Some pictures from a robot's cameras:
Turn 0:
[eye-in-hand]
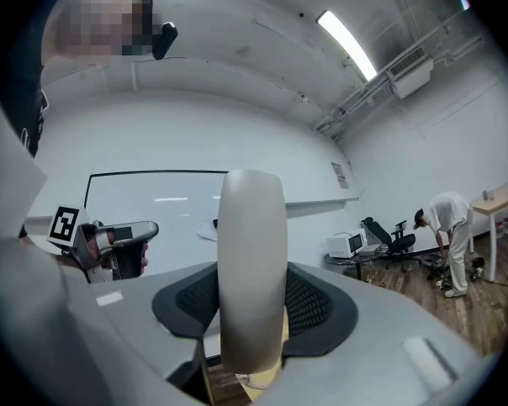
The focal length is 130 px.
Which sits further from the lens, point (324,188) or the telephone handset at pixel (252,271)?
Point (324,188)

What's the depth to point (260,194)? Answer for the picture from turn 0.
~0.09 meters

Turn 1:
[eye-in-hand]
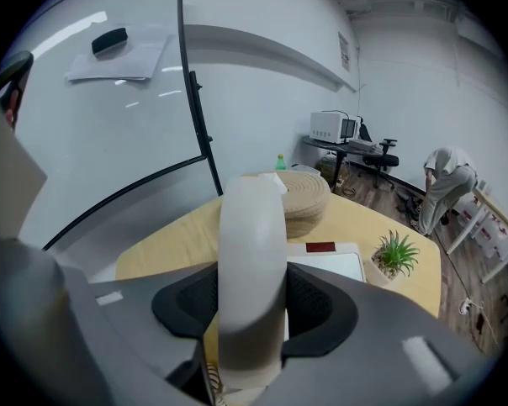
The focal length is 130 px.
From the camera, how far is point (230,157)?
~0.88 meters

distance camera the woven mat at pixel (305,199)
~0.21 meters

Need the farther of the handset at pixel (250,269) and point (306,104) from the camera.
Point (306,104)

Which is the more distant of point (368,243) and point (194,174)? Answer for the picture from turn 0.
Point (368,243)

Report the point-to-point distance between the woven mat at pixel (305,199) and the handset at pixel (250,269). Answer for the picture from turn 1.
~0.17 meters

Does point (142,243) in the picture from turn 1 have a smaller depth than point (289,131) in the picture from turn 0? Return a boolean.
True

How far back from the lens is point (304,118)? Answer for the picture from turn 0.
~2.14 meters

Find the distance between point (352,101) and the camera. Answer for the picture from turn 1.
~1.59 meters

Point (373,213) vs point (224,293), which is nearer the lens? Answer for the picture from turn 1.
Point (224,293)

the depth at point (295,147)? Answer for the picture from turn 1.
~1.26 meters

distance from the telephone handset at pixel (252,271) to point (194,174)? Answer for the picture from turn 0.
~0.94 meters

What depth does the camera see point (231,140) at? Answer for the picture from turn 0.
~1.30 meters

